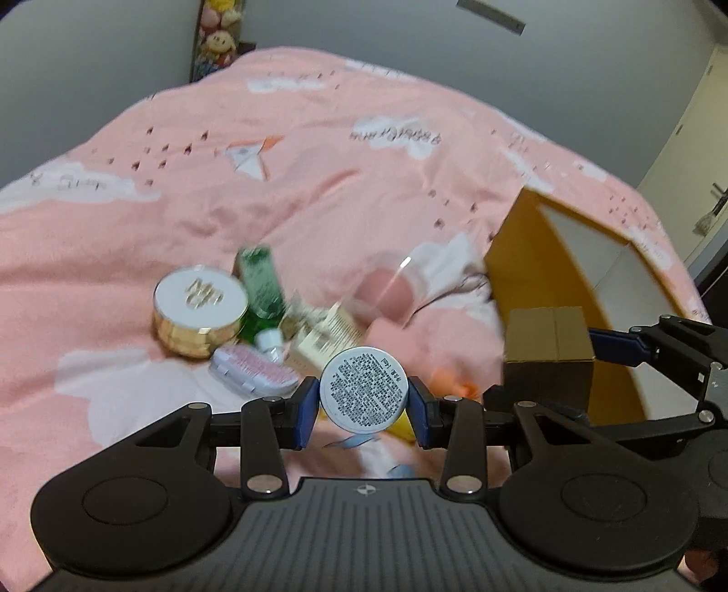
(1) Could you estimate how far the round white jar seen at (362, 395) is from the camera (cm)?
Solution: Approximately 13.8 centimetres.
(2) From where this photo was taken, how far away is the pink bedspread seen at (273, 182) (cm)?
Solution: It's roughly 39.3 centimetres from the lens.
(3) What's the distance from my viewpoint to point (507, 85) (cm)?
Solution: About 166.1 centimetres.
(4) Can you tell how far point (636, 148) is from the camera (cm)?
Solution: Looks like 173.6 centimetres.
